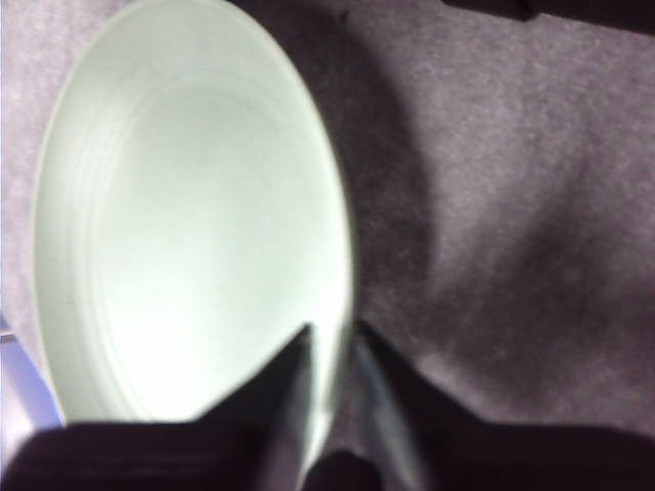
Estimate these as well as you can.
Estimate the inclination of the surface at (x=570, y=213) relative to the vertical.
about 90 degrees

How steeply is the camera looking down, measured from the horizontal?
about 51 degrees

